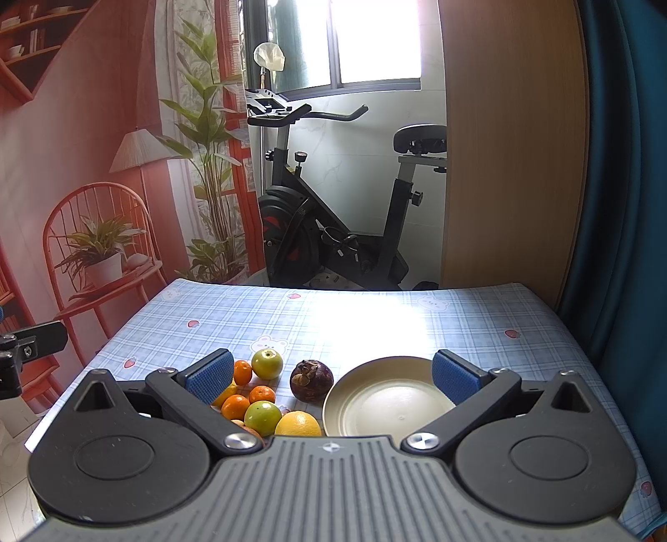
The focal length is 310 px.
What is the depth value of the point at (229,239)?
about 1246 mm
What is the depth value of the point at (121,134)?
about 760 mm
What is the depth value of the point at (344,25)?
about 1236 mm
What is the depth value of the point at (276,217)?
about 1408 mm
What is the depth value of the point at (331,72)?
about 1386 mm
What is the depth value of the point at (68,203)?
about 676 mm
